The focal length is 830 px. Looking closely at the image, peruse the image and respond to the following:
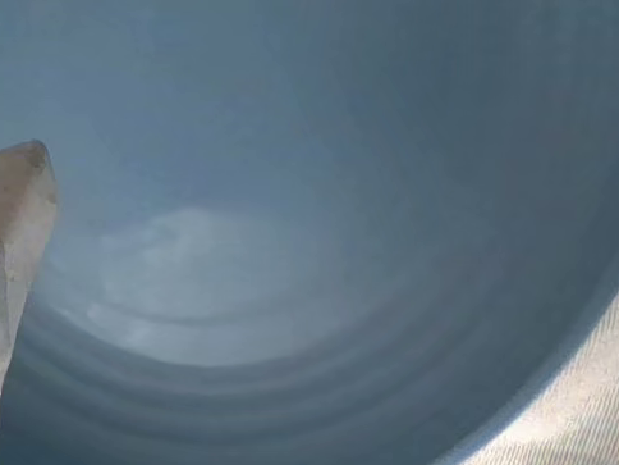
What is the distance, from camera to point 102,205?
178mm

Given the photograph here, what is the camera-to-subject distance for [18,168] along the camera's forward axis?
11.8cm

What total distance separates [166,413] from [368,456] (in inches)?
1.78

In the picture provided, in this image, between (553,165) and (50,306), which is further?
(50,306)

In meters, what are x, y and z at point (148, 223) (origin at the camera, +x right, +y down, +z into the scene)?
(-0.034, -0.002, 0.173)

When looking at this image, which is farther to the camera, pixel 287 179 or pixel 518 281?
pixel 287 179

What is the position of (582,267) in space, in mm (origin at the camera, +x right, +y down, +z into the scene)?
(41, 5, 126)

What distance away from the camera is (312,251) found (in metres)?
0.16

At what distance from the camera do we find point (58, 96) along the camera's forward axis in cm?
18.4

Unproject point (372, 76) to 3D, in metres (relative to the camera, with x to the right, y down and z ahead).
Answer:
(0.012, -0.028, 0.150)

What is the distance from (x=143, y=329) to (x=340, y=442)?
4.9 centimetres

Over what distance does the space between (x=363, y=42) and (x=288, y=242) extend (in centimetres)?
4.0

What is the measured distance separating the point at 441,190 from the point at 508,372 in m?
0.03

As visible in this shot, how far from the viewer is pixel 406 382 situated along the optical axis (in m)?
0.15

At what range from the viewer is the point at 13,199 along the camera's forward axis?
0.362 feet

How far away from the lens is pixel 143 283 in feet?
0.57

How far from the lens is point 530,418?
15.4 centimetres

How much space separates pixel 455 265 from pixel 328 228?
0.084 feet

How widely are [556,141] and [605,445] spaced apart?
0.06 m

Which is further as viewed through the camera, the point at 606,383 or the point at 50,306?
the point at 50,306

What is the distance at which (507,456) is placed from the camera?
0.16 metres
